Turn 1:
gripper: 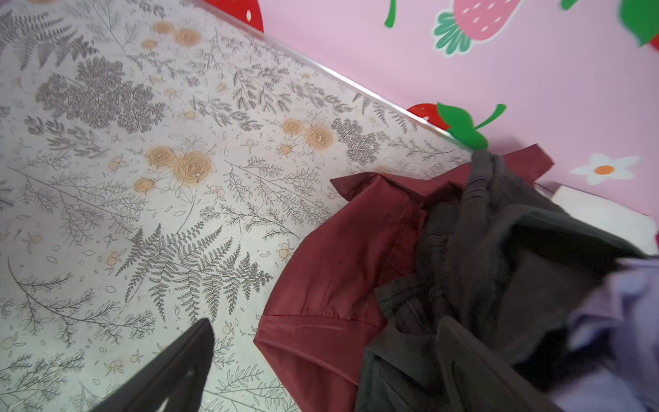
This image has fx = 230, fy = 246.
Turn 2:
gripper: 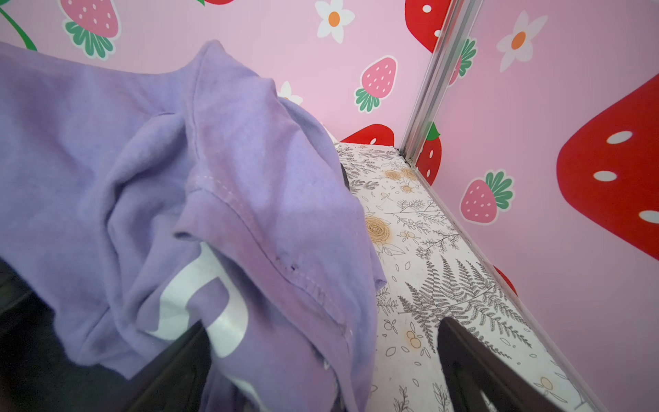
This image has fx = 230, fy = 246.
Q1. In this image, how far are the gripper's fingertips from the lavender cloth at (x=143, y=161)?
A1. 11.6cm

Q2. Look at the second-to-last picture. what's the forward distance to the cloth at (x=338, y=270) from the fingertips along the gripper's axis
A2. 10.8cm

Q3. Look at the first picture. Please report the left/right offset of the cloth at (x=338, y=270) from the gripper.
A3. right: 1.4cm

